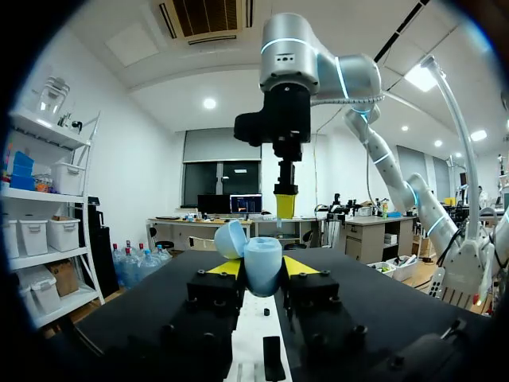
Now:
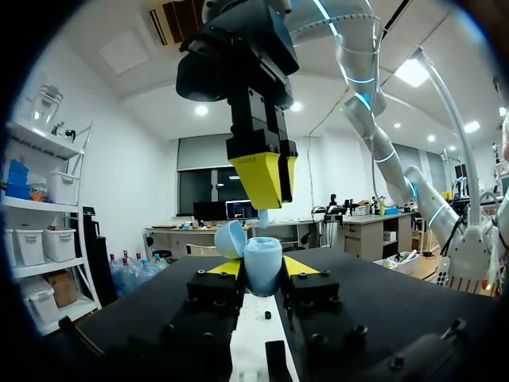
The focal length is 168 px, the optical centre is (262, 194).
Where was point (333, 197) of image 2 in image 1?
[337, 197]
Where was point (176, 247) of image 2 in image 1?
[178, 239]
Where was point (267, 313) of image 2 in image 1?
[266, 310]
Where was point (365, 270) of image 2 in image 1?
[362, 274]
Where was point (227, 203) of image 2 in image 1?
[231, 196]
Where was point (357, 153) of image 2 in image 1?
[363, 154]
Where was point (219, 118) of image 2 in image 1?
[226, 112]
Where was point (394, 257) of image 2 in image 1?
[394, 260]
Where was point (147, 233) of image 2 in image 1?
[150, 224]
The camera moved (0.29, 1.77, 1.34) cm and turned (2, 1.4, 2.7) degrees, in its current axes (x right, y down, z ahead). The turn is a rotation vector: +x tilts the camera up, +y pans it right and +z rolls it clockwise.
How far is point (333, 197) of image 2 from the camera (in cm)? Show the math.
Same point in image 1: (337, 197)
Lens distortion: too large to triangulate
Depth by eye: about 222.7 cm
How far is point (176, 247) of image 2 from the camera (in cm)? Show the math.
Same point in image 1: (178, 239)
Lens distortion: too large to triangulate
Depth by eye: about 269.6 cm
